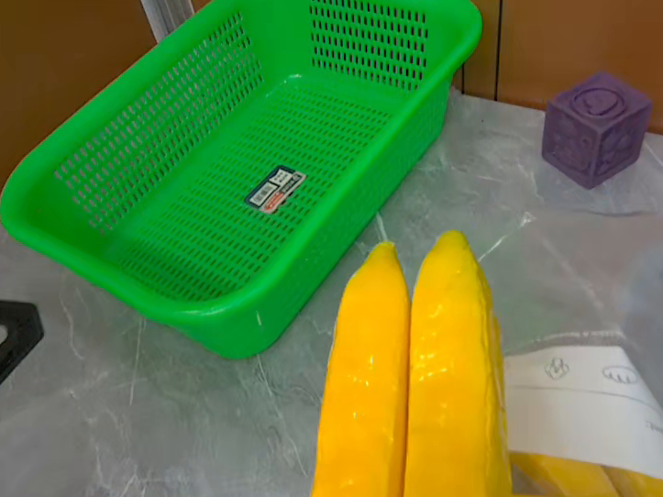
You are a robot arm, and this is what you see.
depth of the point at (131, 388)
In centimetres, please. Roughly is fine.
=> Roughly 46 centimetres.
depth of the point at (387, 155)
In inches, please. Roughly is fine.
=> Roughly 19 inches.
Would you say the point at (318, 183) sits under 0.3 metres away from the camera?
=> No.
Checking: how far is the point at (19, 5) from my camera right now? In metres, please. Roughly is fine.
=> Roughly 0.65 metres.
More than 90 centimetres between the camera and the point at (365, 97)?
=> No.
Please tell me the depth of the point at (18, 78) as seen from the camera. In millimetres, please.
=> Roughly 667 millimetres.
